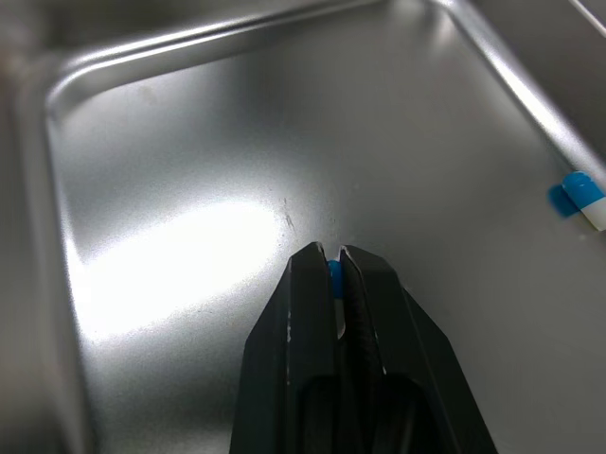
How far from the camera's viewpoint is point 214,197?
11.8 centimetres

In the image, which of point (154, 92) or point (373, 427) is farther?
point (154, 92)

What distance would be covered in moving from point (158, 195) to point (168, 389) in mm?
58

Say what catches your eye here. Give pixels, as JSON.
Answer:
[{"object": "blue-white capsule", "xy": [333, 276]}]

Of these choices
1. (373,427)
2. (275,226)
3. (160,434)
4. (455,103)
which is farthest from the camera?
(455,103)

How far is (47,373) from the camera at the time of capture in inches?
3.63

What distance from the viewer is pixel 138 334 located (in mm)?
100

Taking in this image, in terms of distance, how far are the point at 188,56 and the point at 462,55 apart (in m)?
0.108

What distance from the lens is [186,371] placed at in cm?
9.8

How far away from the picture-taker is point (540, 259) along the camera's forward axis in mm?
115

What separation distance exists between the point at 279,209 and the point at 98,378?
0.068 metres

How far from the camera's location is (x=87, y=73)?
13.6cm

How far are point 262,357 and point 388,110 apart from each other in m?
0.105

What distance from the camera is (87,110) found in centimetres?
13.0

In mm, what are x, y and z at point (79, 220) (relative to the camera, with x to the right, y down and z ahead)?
(-69, -2, 113)

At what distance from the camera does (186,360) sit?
9.9 centimetres

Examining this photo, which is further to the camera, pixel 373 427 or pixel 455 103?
pixel 455 103

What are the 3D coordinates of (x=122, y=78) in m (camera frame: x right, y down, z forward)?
(-0.067, -0.056, 0.136)
